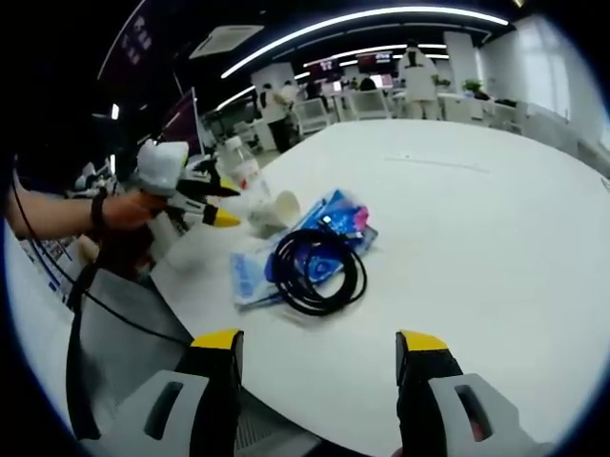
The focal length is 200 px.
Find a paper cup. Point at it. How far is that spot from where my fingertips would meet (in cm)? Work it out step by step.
Where the fingertips would meet: pixel (330, 319), depth ≈ 12.8 cm
Paper cup: pixel (280, 213), depth ≈ 34.2 cm
Forward = object depth - fingertip depth = 34.2 - 12.8 = 21.4 cm
Right of the fingertips ≈ -6.8 cm
Down from the fingertips ≈ -9.6 cm
Distance = sqrt(forward^2 + right^2 + down^2) = sqrt(21.4^2 + (-6.8)^2 + (-9.6)^2) = 24.4 cm
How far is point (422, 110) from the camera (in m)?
2.03
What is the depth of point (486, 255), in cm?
20.3
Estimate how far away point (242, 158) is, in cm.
38.1
